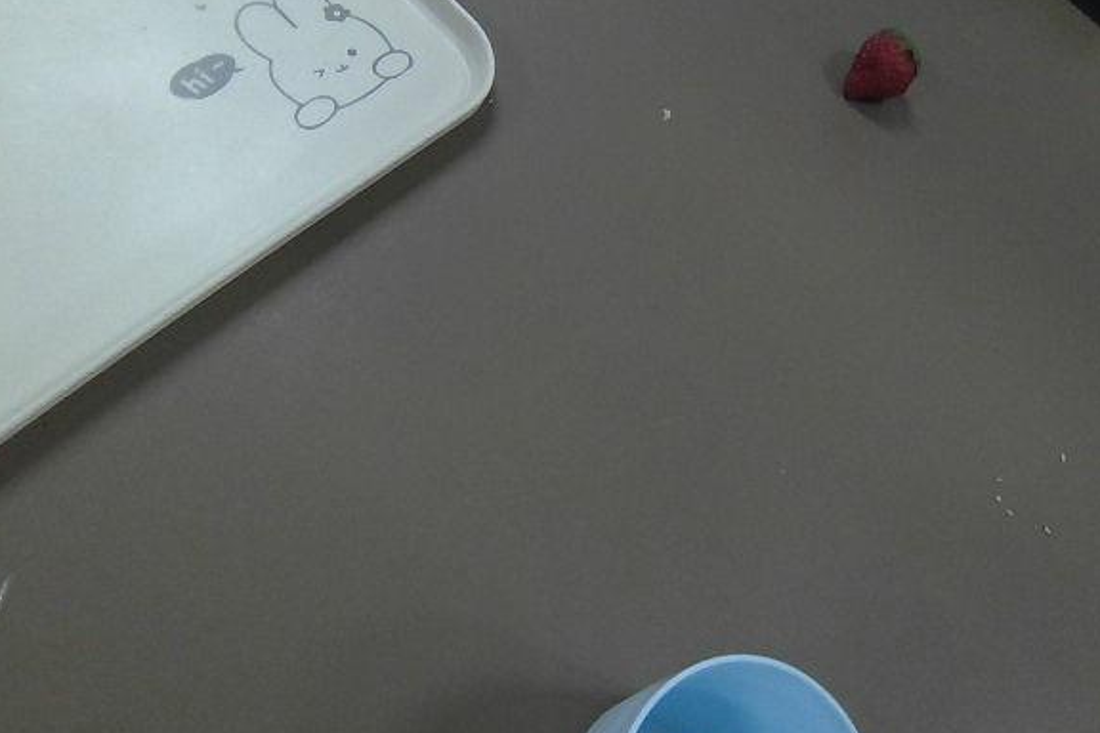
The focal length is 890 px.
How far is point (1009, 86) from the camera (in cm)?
48.5
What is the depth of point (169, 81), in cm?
34.9
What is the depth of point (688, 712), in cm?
28.7
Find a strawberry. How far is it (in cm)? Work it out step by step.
Position in the image: (885, 63)
Edges: (881, 31), (881, 100)
Size in pixels = 100 − 31 = 69 px
Physical size ≈ 3.3 cm
Distance = focal length × physical size ÷ size in pixels = 890 × 3.3 ÷ 69 = 42.6 cm
